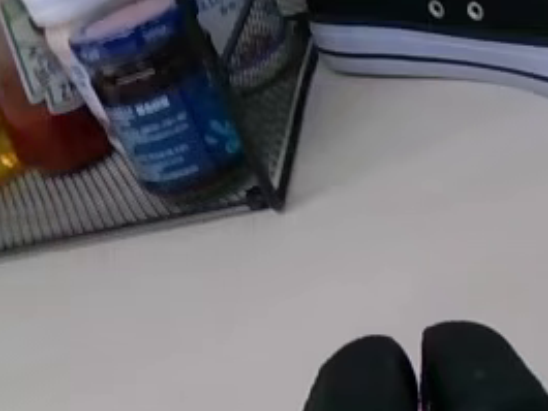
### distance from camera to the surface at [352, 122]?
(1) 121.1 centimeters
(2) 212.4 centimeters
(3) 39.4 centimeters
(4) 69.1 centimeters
3

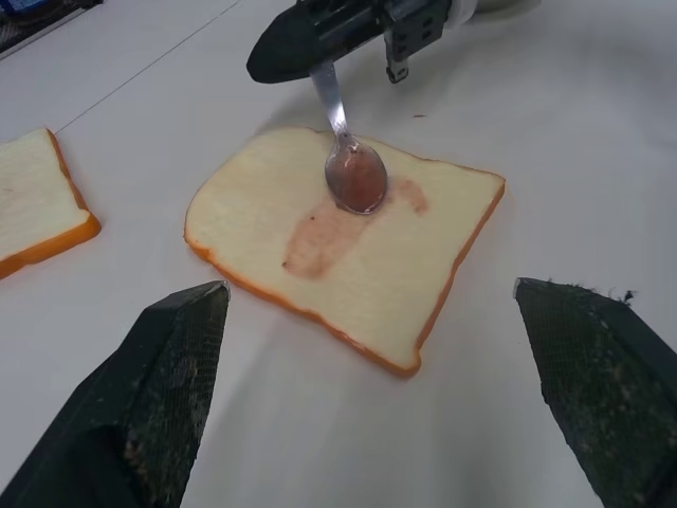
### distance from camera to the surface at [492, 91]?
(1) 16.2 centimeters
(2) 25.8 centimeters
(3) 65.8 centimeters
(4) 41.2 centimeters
2

